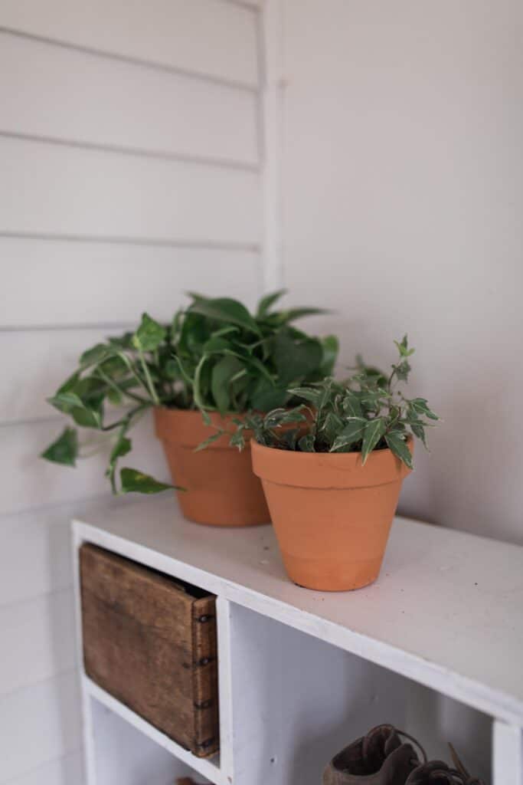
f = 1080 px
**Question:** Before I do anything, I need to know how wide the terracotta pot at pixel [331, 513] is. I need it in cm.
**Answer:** 14.6 cm

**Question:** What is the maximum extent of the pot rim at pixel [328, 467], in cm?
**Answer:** 15.3 cm

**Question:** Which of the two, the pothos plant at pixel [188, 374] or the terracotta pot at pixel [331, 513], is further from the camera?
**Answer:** the pothos plant

